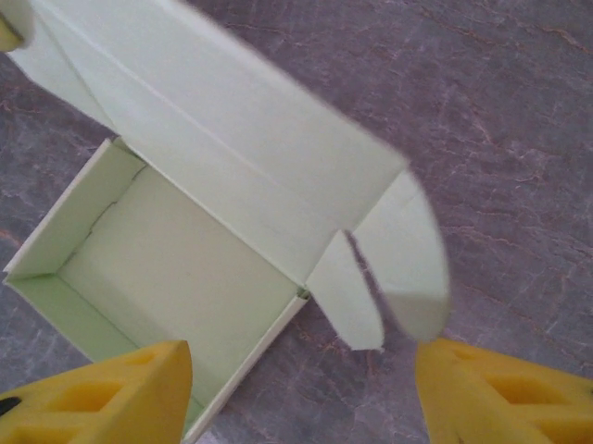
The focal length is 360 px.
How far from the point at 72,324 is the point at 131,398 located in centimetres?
19.5

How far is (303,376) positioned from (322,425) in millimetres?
30

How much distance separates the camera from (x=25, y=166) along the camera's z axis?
281mm

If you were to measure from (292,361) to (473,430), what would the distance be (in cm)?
17.6

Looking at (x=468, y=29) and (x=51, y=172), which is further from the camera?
(x=51, y=172)

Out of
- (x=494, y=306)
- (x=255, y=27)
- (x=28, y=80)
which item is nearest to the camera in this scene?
(x=494, y=306)

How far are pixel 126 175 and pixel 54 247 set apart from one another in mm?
65

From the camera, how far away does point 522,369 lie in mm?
72

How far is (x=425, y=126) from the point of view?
0.243 meters

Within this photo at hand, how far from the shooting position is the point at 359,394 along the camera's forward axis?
0.221 m

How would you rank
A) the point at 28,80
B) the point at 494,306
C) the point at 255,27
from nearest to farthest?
1. the point at 494,306
2. the point at 255,27
3. the point at 28,80

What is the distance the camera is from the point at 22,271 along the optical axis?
0.222 m

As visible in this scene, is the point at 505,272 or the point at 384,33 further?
the point at 384,33

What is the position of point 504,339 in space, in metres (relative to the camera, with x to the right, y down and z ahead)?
(0.122, 0.072, 0.215)

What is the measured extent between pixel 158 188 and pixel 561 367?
0.279 m

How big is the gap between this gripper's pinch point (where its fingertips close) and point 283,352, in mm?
147

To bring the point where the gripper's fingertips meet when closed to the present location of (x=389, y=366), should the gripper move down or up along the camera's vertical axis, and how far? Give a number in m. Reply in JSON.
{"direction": "down", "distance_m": 0.056}

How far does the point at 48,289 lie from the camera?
233 millimetres

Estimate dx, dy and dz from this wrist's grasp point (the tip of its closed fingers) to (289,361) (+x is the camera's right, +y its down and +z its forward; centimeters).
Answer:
(-0.7, 5.5, 13.6)

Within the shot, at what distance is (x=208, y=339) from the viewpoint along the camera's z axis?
23.7 centimetres

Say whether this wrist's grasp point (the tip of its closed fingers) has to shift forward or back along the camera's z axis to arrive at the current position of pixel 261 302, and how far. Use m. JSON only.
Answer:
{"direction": "forward", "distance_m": 0.144}

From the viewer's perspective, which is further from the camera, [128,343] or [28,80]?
[28,80]

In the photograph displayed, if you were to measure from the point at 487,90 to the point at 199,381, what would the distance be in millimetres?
271

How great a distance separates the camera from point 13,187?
27.9cm

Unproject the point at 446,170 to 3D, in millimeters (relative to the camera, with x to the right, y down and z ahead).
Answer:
(95, -32, 236)

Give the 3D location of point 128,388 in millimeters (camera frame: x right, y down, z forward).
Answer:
(-32, 32, 68)

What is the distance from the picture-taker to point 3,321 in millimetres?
261
